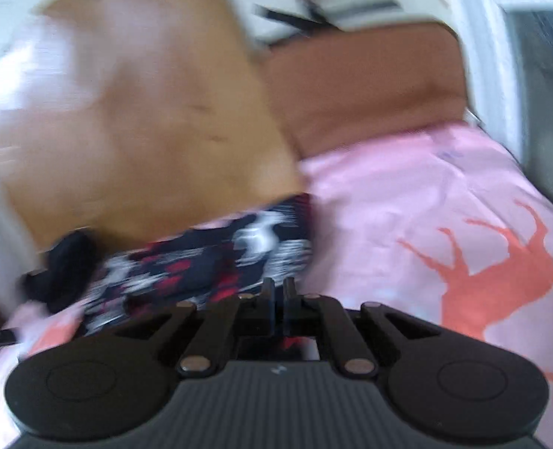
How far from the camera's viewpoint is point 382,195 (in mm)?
402

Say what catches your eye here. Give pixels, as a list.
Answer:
- patterned garment (216, 262)

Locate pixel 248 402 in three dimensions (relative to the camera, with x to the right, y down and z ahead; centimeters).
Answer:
(-0.6, 3.5, 4.6)

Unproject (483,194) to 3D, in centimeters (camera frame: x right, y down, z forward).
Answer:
(29.0, -4.4, 31.2)

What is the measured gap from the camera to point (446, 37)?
324mm

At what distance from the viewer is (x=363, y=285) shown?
0.935ft

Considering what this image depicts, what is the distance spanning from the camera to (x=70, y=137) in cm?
40.2

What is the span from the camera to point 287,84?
1.233 ft

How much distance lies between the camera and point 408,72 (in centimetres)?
35.8

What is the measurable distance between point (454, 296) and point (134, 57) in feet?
1.766

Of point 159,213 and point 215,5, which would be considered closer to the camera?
point 215,5

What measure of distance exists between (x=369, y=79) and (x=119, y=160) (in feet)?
1.430

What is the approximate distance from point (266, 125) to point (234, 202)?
0.462 ft

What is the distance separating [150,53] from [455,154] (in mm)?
528

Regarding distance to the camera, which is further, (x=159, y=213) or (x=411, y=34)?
(x=159, y=213)

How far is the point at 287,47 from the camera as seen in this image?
35.3 centimetres

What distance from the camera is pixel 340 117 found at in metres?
0.396
